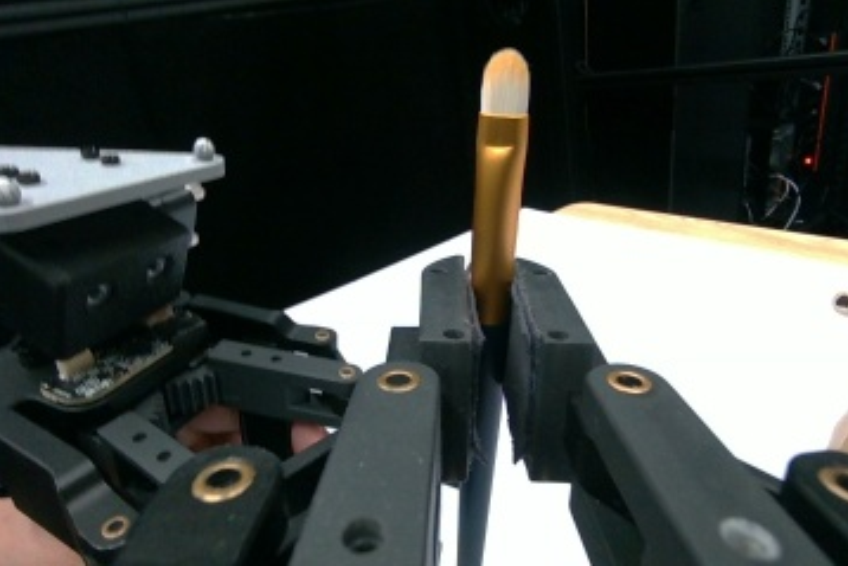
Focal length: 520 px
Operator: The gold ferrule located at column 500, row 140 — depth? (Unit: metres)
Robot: 0.089
